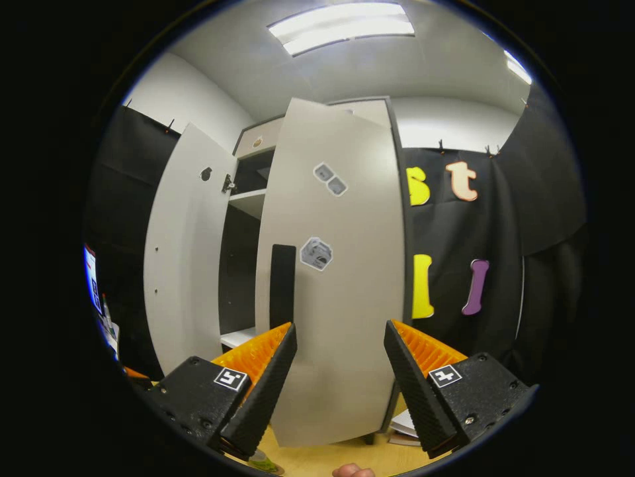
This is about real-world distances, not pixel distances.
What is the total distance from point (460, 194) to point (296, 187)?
3.069 feet

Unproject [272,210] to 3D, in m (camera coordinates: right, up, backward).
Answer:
(-0.072, 0.052, -0.313)

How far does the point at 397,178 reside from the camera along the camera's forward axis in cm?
34.8

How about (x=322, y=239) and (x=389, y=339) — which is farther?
(x=322, y=239)

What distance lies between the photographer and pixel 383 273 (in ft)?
0.990

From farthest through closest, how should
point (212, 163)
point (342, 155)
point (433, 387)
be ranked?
point (212, 163) > point (342, 155) > point (433, 387)

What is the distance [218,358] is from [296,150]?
37.2 cm

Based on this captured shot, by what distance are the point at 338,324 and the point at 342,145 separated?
36.7 cm

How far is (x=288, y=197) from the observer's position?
1.047 feet

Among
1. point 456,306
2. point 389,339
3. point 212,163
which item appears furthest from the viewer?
point 456,306

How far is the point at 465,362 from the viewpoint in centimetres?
5.6

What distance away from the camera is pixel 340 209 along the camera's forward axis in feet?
1.056

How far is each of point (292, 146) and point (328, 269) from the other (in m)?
0.269

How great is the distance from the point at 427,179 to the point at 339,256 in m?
0.883

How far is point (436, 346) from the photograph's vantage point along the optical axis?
0.085 meters

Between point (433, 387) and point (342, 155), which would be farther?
point (342, 155)

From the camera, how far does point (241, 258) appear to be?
0.643 meters

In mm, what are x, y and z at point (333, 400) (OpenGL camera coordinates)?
(21, -342, -248)

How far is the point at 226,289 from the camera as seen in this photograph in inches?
22.24

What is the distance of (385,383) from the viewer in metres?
0.243

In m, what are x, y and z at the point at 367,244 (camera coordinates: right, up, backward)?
(0.079, -0.011, -0.312)

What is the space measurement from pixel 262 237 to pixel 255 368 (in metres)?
0.241

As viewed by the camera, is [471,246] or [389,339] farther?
[471,246]
